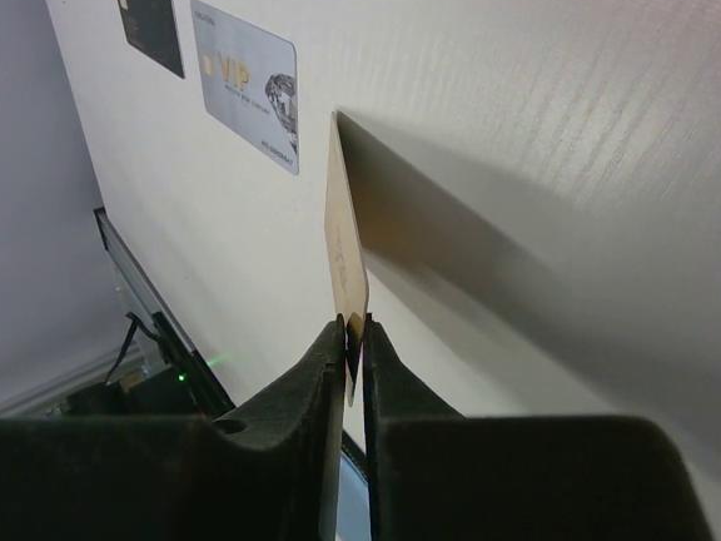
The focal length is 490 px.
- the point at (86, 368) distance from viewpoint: 84.2 centimetres.
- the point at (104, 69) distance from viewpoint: 38.2 centimetres.
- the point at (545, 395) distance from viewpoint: 14.6 centimetres.
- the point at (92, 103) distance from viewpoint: 46.0 centimetres.
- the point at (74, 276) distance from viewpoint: 71.8 centimetres.
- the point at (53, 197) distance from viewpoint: 62.6 centimetres.
